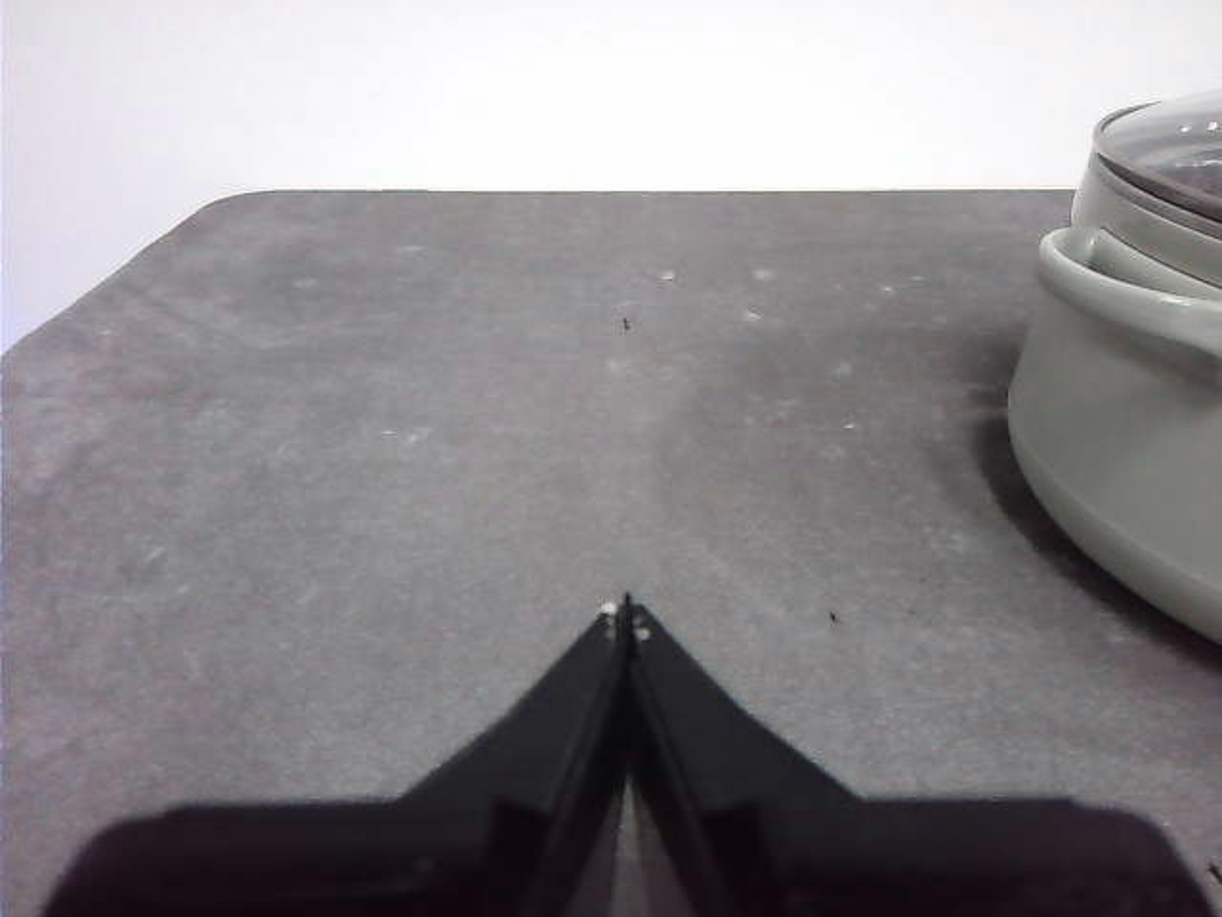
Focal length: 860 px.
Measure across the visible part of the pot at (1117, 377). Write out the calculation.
True size ≈ 17.2 cm
Opposite edges: (1115, 115), (1115, 575)
Size in the image = 575 − 115 = 460 px
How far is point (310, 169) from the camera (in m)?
0.705
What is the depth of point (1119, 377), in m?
0.272
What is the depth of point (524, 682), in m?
0.277
